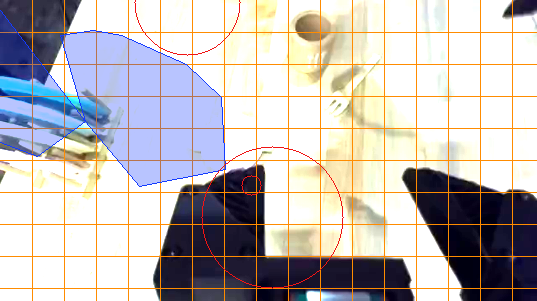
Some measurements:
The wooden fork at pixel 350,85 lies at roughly 41.2 centimeters from the camera.
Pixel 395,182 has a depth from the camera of 36.7 centimeters.
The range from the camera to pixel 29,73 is 153.5 centimeters.
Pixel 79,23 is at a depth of 48.0 centimeters.
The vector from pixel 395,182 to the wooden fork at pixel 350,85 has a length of 14.1 centimeters.
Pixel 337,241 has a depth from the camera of 34.7 centimeters.
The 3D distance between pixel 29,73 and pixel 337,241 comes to 181.2 centimeters.
